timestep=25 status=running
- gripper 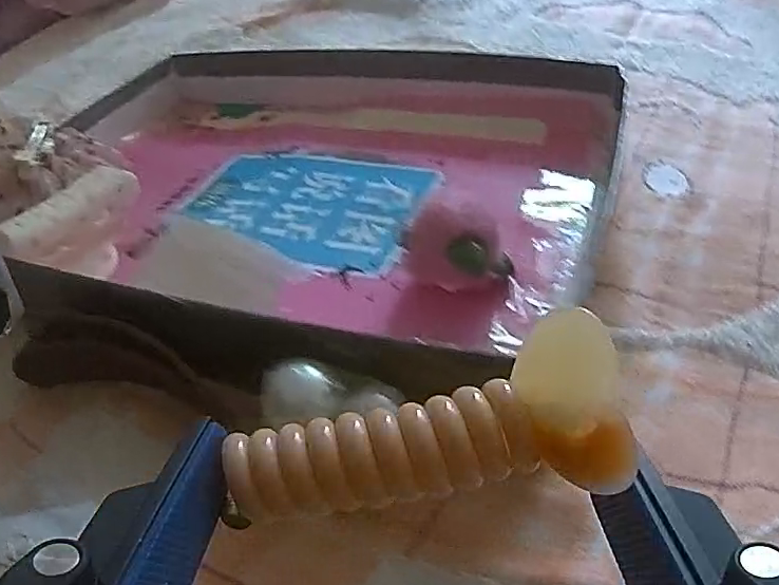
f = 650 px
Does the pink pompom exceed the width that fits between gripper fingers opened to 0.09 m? Nope
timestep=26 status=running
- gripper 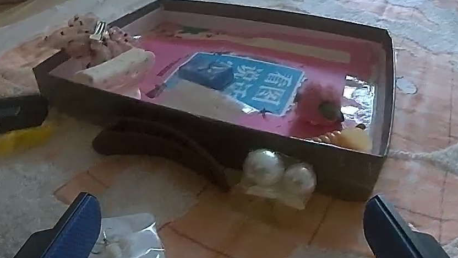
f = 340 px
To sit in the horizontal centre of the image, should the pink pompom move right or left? Left
